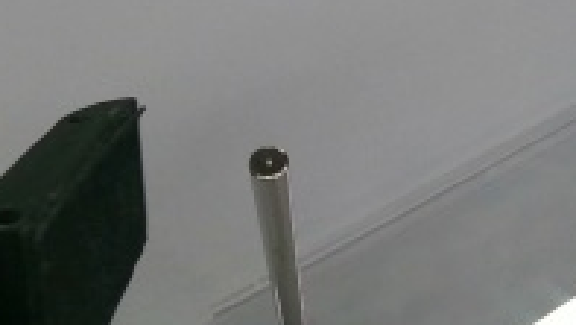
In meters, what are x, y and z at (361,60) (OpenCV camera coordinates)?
(0.024, -0.033, 0.203)

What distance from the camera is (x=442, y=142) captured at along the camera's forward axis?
0.182 metres

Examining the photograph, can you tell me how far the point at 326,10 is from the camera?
21.9 cm

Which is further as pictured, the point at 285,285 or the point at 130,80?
the point at 130,80

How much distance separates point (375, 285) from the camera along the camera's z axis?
158 millimetres

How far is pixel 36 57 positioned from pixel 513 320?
6.57 inches

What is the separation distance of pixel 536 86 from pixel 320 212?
80mm

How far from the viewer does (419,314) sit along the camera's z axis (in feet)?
0.502

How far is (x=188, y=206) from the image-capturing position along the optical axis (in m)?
0.175

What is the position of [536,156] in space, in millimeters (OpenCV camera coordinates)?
(70, -2, 177)

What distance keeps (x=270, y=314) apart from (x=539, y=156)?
0.283 feet

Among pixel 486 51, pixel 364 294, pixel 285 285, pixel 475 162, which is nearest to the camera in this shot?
pixel 285 285

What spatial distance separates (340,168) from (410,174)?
19mm

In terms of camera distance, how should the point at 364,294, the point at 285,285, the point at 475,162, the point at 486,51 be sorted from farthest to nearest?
the point at 486,51, the point at 475,162, the point at 364,294, the point at 285,285

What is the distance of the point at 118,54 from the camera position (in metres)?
0.211

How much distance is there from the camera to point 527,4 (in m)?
0.215

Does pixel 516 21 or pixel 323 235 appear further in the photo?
pixel 516 21

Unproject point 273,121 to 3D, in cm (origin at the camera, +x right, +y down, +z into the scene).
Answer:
(-0.4, -1.3, 19.0)

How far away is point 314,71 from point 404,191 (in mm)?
52

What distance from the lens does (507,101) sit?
19.0 centimetres

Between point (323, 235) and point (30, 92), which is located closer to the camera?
point (323, 235)

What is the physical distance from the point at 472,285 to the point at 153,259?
8.0 cm

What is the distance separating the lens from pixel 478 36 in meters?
0.207
